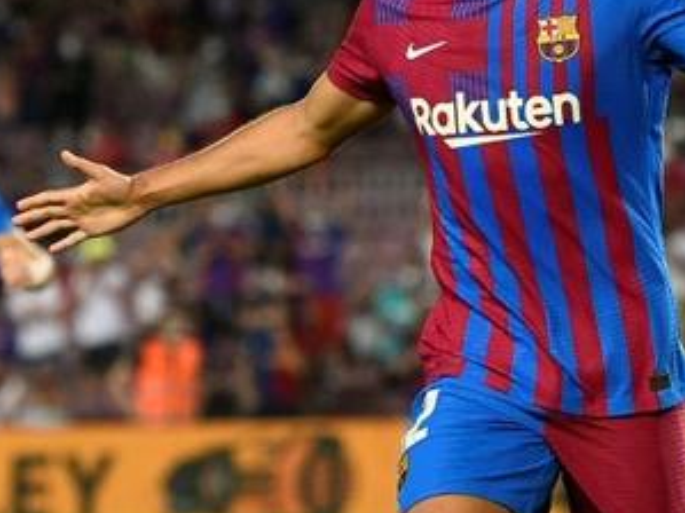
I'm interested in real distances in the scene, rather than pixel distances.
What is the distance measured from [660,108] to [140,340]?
21542 millimetres

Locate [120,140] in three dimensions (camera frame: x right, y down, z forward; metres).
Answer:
(-2.06, -1.07, 32.63)

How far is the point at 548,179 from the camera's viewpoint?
8.05 meters

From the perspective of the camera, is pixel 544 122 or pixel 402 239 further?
pixel 402 239

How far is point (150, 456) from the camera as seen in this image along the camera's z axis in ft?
90.6

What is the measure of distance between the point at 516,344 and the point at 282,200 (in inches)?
861

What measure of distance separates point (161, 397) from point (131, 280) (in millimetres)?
2120

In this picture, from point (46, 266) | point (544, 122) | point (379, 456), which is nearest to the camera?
point (544, 122)

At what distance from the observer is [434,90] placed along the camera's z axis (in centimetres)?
815

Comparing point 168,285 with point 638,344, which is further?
point 168,285

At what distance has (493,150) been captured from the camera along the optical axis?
8064mm

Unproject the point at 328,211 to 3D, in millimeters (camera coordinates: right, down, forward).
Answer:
(-119, -389, 30609)

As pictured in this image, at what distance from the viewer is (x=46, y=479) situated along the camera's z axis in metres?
27.9

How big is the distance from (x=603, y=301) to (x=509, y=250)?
0.81 ft

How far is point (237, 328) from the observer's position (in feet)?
96.2

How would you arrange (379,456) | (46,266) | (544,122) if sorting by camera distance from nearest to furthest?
1. (544,122)
2. (46,266)
3. (379,456)

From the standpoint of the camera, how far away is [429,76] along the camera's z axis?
8.16 meters

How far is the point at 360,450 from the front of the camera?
26.8 m

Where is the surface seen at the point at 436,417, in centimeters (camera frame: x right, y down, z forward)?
(22, 38, 825)

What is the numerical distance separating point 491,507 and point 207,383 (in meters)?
21.1

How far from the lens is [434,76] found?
8154mm

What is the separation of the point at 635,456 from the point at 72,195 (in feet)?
4.82

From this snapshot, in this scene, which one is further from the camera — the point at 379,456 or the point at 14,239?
the point at 379,456
